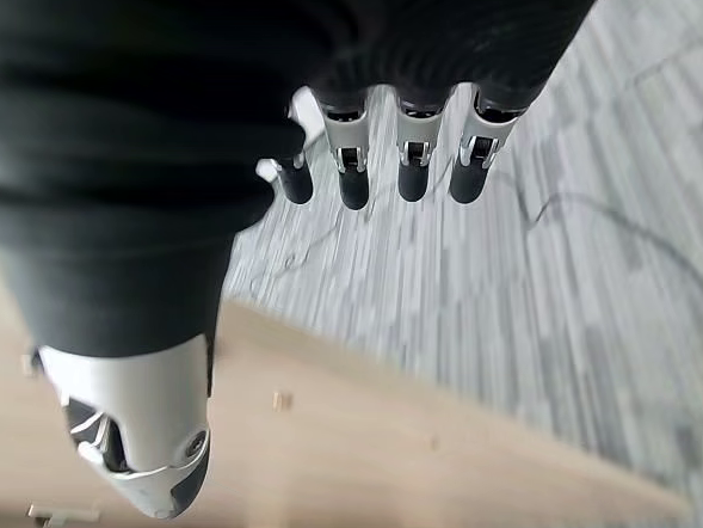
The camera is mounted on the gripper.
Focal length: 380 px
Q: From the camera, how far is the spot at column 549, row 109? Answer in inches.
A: The camera is 49.0 in from the spot at column 549, row 109.
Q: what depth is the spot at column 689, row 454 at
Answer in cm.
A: It's about 61.8 cm away.
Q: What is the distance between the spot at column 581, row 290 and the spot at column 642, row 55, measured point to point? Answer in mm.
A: Roughly 717 mm.
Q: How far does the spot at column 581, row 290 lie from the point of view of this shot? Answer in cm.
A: That's 88.6 cm.
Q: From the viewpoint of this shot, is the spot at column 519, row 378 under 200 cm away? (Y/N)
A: Y
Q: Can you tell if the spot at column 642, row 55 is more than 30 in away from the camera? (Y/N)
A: Y
